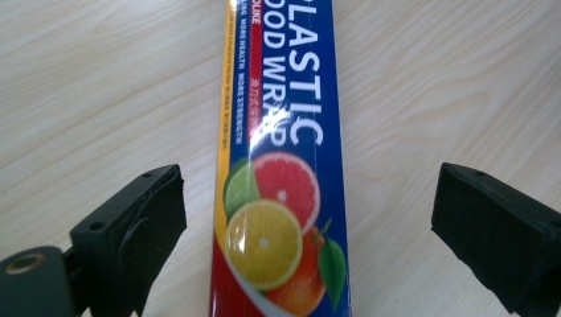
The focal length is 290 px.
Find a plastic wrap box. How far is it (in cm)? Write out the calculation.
Position in the image: (281, 159)
Edges: (218, 158), (340, 158)
Size in pixels = 340 − 218 = 122 px
True size ≈ 5.2 cm
Distance from the camera = focal length × true size / size in pixels = 290 × 5.2 / 122 = 12.4 cm
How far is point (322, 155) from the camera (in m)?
0.125
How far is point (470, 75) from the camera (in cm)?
20.3
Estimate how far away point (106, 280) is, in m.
0.062
